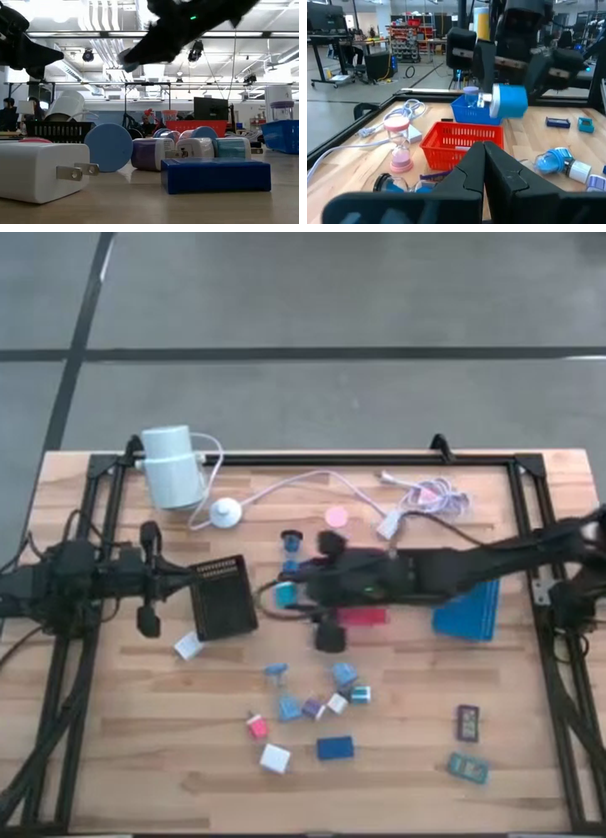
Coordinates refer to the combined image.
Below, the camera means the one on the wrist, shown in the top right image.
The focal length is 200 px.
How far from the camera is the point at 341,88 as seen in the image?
4.028 m

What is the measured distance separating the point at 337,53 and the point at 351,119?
2030 millimetres

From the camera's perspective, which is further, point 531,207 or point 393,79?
point 393,79

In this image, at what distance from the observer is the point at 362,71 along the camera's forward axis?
14.708ft

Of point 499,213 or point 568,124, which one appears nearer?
point 499,213

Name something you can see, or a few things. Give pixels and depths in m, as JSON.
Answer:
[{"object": "block", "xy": [509, 101], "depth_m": 0.225}]

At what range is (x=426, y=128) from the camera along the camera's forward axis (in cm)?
56.2

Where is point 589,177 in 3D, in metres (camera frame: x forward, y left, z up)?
(0.323, -0.223, -0.109)

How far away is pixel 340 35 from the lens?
12.399 feet

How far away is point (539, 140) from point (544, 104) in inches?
10.37

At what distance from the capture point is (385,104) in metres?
0.703

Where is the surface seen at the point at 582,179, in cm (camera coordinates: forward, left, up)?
(34.1, -22.2, -11.9)

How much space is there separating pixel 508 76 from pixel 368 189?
0.297m

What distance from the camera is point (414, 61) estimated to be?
5.659 meters

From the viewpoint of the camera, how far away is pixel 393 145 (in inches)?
19.02

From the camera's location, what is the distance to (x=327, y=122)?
2618 mm

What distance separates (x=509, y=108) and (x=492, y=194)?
0.156 meters

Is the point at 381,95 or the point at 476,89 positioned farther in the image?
the point at 381,95
